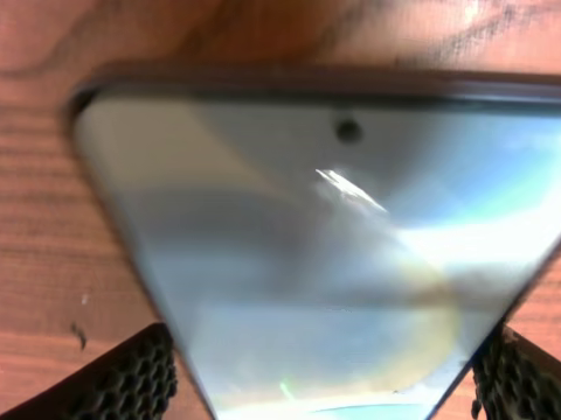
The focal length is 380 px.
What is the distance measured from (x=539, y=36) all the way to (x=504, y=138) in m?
0.025

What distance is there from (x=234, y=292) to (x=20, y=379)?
0.114m

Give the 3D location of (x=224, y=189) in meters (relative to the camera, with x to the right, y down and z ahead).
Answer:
(-0.015, -0.006, 0.110)

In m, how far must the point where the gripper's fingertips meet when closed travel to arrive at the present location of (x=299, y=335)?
0.034

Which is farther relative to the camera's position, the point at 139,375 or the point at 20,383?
the point at 20,383

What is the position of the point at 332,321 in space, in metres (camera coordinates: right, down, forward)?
(0.017, 0.036, 0.123)

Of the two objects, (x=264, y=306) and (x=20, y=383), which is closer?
(x=264, y=306)

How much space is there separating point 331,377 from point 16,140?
0.125 meters

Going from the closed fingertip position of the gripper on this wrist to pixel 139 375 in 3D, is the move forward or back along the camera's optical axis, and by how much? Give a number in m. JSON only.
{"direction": "back", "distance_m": 0.018}

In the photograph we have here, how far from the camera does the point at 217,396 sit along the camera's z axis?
147 mm

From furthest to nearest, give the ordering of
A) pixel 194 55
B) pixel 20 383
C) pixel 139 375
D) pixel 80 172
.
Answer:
1. pixel 20 383
2. pixel 80 172
3. pixel 194 55
4. pixel 139 375

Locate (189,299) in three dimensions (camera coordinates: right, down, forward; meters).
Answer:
(-0.030, 0.030, 0.130)

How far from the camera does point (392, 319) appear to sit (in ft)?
0.394

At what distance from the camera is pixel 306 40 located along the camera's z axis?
0.305ft

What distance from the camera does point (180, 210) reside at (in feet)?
0.381

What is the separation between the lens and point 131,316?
144mm

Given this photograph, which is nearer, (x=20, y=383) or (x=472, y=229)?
(x=472, y=229)

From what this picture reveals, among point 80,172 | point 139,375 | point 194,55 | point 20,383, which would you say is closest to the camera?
point 139,375

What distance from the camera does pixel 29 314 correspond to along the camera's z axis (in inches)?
5.93

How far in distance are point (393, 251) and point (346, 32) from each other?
61 millimetres

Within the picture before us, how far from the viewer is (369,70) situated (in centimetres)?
9.4

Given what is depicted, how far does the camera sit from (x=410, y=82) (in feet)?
0.306

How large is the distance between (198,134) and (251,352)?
77mm

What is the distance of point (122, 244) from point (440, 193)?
0.101 meters

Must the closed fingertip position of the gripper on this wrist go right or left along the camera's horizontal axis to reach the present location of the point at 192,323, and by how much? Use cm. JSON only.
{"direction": "left", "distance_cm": 3.8}

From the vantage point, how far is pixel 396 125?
0.315ft

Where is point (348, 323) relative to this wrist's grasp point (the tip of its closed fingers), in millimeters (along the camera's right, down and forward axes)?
(14, 3, 28)
